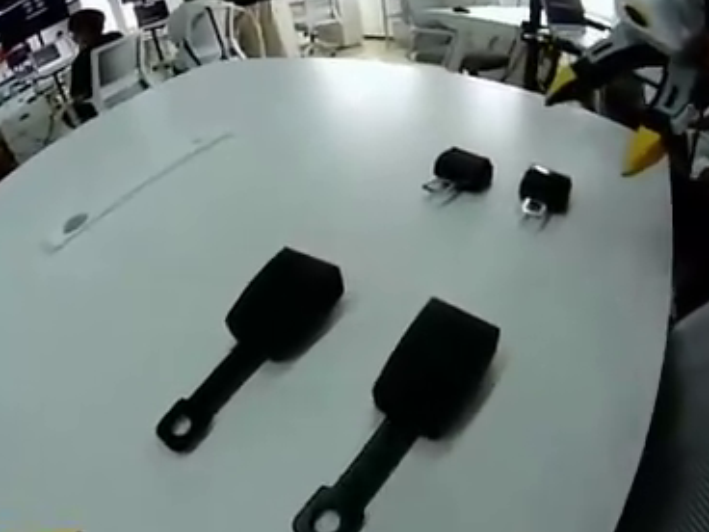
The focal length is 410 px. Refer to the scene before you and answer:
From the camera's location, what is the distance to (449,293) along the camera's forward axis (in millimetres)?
284

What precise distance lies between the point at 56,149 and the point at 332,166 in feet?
2.291

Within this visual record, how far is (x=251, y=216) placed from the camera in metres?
0.374

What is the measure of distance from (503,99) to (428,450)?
22.94 inches

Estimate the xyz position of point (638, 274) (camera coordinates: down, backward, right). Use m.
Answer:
(-0.007, -0.295, 0.249)

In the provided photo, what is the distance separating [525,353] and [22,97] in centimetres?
308.9

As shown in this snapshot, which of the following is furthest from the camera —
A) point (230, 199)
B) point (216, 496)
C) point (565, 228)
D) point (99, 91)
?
point (99, 91)

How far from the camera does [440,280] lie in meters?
0.295

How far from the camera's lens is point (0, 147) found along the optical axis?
172.2 cm

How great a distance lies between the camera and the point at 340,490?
0.595 ft

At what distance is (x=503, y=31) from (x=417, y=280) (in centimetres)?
200.4

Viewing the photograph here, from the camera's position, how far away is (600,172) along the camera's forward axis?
1.394 feet

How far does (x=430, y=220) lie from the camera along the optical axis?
349 mm

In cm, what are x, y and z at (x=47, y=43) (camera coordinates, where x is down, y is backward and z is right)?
(-224.8, -254.2, -258.5)

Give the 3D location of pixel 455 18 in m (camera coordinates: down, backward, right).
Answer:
(-1.329, -1.840, 0.574)

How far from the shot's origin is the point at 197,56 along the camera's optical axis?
2304 millimetres

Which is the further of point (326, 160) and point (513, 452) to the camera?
point (326, 160)

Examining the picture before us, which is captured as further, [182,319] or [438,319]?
[182,319]

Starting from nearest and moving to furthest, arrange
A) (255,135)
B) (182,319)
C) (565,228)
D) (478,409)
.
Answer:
(478,409), (182,319), (565,228), (255,135)

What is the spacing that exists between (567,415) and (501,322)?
77 millimetres

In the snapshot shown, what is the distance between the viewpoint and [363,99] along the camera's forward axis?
0.600 m

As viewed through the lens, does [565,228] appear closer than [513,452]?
No

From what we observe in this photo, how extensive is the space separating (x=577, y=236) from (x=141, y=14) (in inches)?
160.22
